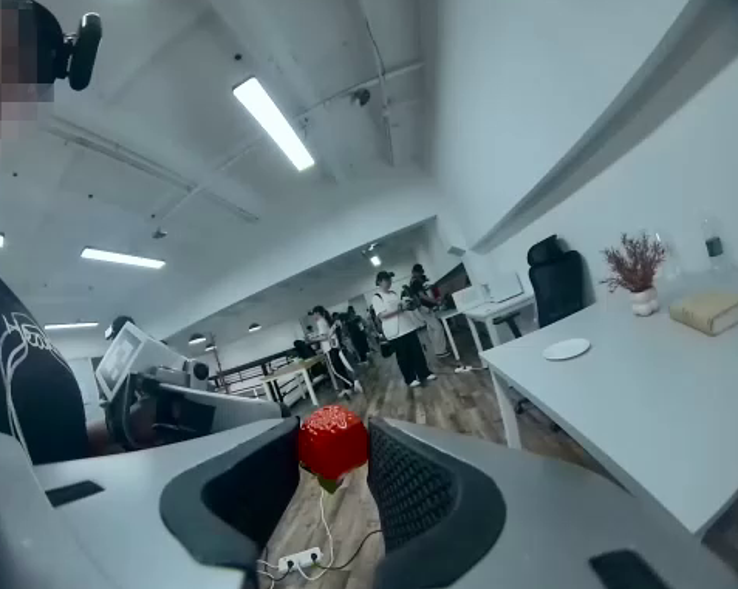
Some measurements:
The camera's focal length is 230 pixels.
I need to know which is nearer the camera, the spot at (x=257, y=354) or the spot at (x=220, y=125). Answer in JSON. -> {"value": "spot at (x=220, y=125)"}
Camera-to-spot at (x=259, y=200) range? Report lengths in m. Answer in JSON. -> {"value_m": 3.33}
Tell me if the spot at (x=345, y=289) is nearer to the camera than 9 m. Answer in JSON. -> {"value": true}
